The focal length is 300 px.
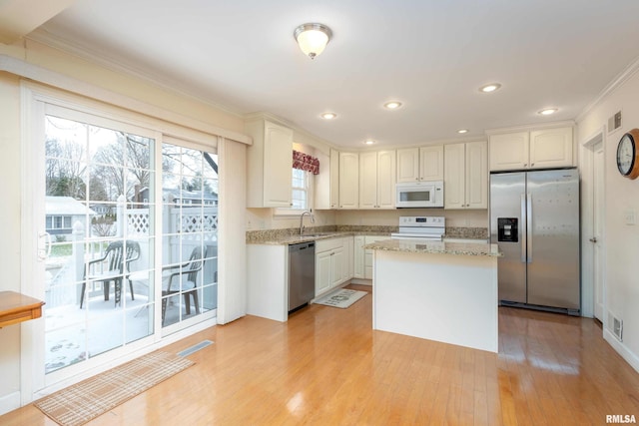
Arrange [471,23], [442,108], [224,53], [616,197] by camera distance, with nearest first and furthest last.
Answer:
[471,23]
[224,53]
[616,197]
[442,108]

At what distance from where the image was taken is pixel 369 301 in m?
4.33

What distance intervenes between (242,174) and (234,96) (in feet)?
2.92

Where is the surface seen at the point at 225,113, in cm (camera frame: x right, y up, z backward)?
(-107, 113, -343)

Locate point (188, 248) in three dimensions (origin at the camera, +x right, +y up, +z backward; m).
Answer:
(-1.36, -0.37, -3.15)

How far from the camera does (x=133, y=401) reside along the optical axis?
1997 mm

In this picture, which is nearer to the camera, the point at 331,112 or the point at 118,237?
the point at 118,237

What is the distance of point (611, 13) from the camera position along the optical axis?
1792 millimetres

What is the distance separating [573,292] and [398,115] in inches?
119

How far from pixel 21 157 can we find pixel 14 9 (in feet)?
2.86

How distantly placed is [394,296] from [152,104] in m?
2.97

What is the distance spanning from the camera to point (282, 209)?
443 cm

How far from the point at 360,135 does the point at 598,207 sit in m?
3.04

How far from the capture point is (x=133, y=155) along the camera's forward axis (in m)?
2.62

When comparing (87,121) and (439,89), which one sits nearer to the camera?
(87,121)

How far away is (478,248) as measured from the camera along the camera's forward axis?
2871 millimetres

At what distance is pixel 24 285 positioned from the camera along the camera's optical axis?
1.96 meters

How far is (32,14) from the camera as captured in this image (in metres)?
1.58

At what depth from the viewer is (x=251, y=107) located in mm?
3428

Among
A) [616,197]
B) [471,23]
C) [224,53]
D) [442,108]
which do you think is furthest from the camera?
[442,108]

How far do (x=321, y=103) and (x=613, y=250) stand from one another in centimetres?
316

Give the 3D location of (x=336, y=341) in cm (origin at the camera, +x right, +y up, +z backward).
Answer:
(17, -126, -296)
